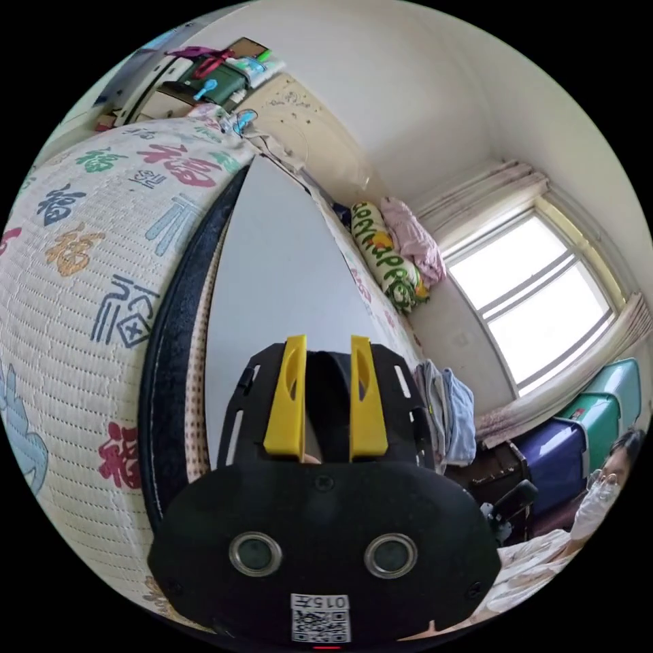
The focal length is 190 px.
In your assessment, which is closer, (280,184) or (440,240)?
(280,184)

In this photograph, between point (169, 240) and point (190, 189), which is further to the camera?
point (190, 189)

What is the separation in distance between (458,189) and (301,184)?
5.741 feet

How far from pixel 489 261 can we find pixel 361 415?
7.492 feet

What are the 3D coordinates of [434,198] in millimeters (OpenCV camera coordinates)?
(1187, -1507, 1642)

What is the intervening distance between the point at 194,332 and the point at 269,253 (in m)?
0.223

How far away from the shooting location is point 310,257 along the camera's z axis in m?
0.466

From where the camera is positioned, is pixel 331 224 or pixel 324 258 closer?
pixel 324 258

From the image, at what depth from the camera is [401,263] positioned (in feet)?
3.957

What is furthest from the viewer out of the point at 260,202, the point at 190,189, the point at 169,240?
the point at 260,202

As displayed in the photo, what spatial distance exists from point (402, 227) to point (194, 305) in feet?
4.936

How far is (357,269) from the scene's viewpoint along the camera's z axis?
0.950 m

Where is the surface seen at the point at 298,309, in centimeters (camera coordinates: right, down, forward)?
(-4.9, -3.9, 31.4)

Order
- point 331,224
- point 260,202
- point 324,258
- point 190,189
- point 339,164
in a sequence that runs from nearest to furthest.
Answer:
1. point 190,189
2. point 260,202
3. point 324,258
4. point 331,224
5. point 339,164

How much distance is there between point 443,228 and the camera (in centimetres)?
152.4

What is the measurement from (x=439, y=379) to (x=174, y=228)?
946mm

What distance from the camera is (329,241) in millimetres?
709

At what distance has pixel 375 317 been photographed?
0.725m

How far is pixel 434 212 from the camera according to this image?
1623 millimetres

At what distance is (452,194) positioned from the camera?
4.911 ft

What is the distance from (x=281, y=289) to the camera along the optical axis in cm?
30.1

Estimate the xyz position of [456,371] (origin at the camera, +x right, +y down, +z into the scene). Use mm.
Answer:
(1004, 300, 1288)

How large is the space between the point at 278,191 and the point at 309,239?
0.281 meters
